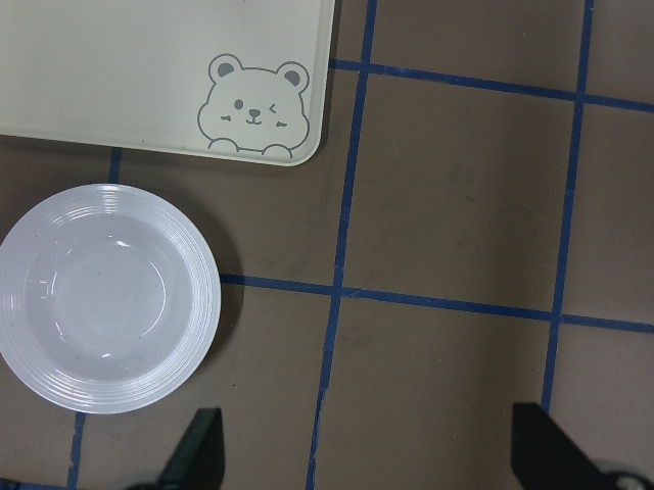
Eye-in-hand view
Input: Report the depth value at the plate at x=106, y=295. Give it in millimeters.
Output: 487 millimeters, roughly.
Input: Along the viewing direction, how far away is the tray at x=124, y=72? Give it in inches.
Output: I'd estimate 19.3 inches.
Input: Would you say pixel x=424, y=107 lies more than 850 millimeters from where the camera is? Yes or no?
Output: no
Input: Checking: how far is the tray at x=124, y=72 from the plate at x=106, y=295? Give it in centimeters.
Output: About 23.1 centimeters, straight-line.
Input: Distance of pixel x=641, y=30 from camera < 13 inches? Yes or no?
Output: no
